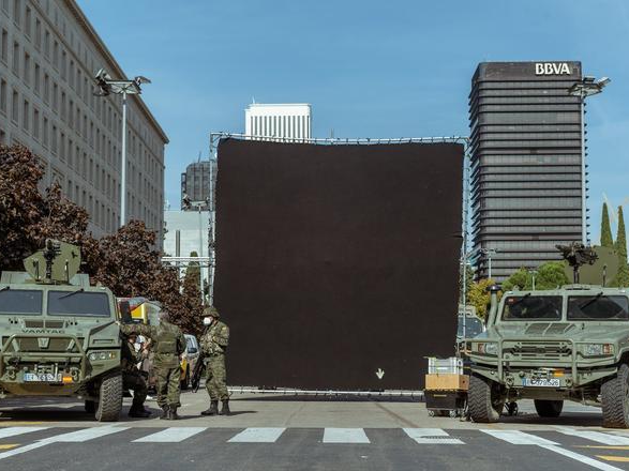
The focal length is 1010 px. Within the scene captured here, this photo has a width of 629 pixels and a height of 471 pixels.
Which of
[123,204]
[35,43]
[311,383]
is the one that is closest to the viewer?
[311,383]

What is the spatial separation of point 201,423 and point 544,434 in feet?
17.5

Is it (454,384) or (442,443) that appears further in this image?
(454,384)

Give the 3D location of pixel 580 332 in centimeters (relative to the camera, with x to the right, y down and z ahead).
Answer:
(412, 150, 1564)

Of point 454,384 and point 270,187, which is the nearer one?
point 454,384

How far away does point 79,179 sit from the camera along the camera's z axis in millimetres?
78601

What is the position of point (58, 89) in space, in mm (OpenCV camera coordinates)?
(-18580, -10612, 72974)

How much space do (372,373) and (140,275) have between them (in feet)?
100

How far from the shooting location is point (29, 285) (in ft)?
55.4

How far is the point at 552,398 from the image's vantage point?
15.2m

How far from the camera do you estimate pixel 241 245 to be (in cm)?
2238

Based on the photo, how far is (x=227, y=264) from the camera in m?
22.3

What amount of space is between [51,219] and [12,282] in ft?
47.9

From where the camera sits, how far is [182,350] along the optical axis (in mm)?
17427

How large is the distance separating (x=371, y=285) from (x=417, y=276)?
1.05 metres

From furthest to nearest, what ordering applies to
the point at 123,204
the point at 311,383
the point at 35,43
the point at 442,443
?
1. the point at 35,43
2. the point at 123,204
3. the point at 311,383
4. the point at 442,443

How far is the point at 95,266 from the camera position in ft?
116

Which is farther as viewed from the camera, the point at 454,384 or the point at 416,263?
the point at 416,263

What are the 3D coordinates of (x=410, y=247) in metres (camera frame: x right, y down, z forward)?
(2.15, 0.28, 22.51)

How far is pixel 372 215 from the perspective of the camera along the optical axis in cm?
2254

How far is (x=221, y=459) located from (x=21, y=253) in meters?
19.8

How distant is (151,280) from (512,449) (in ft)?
138

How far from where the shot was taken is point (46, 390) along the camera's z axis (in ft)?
50.4
